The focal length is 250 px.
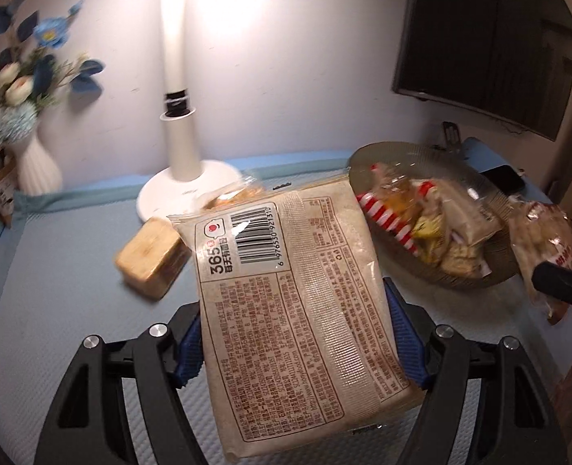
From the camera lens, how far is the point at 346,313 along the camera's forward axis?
8.7cm

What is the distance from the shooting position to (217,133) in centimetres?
38.8

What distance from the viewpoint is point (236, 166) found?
0.411 metres

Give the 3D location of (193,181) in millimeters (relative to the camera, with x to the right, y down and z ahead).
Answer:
(-134, -72, 341)

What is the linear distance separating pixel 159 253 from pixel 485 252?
1.256ft

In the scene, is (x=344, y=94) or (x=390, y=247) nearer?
(x=390, y=247)

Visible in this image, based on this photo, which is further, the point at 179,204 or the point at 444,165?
the point at 444,165

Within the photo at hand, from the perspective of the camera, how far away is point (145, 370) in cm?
5.5

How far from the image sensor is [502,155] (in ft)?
2.122

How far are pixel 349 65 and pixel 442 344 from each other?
1.457 feet

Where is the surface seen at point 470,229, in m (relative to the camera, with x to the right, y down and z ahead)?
(0.219, -0.001, 0.241)

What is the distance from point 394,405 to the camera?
70mm

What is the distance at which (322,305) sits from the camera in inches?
3.48

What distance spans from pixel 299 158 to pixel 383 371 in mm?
414

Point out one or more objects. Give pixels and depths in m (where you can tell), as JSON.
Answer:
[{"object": "flat bread packet", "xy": [295, 303], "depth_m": 0.088}, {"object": "snack bowl", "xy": [459, 281], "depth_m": 0.204}, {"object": "blue mat", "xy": [56, 303]}]

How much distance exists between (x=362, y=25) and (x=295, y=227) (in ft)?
1.367

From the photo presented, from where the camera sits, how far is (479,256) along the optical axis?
0.771ft

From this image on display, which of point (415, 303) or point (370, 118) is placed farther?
point (370, 118)
